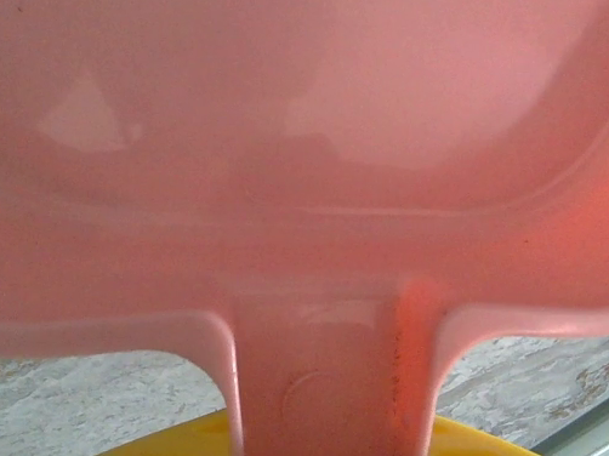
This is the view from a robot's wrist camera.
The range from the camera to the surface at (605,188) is 79mm.
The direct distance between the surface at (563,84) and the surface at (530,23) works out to 12mm.
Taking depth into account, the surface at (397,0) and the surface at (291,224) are 41mm apart.
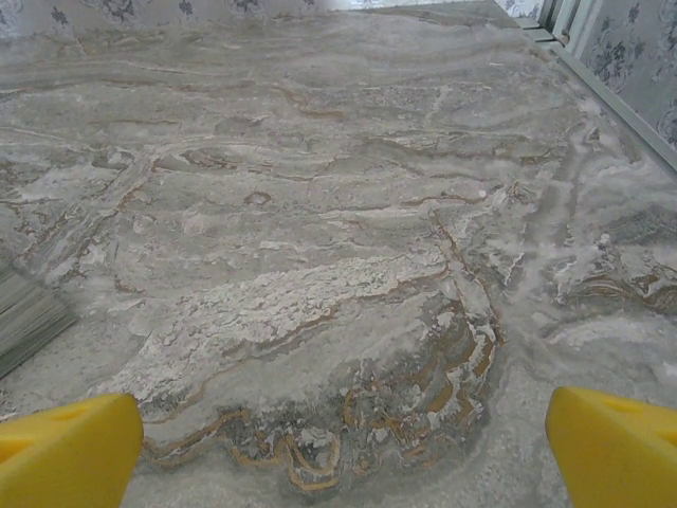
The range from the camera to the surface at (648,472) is 65mm.
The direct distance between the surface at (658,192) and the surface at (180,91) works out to 320mm.
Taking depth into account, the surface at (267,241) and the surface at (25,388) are 116mm apart.
